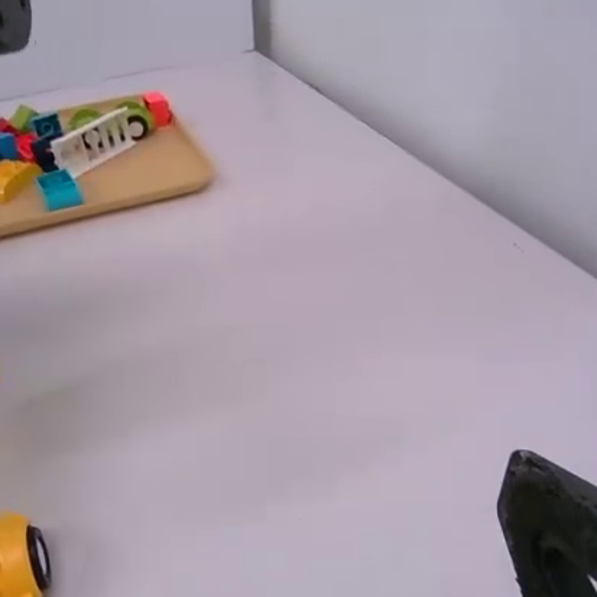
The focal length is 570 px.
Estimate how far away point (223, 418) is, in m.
0.328
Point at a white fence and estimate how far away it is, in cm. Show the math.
Position in the image: (93, 142)
Edge pixels: (86, 125), (105, 161)
Span in pixels = sqrt((105 - 86)**2 + (161 - 125)**2) = 41 px
Physical span ~ 4.1 cm
Depth = focal length * physical span / span in pixels = 570 * 4.1 / 41 = 57.0 cm
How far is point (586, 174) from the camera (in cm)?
41.6
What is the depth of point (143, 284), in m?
0.436
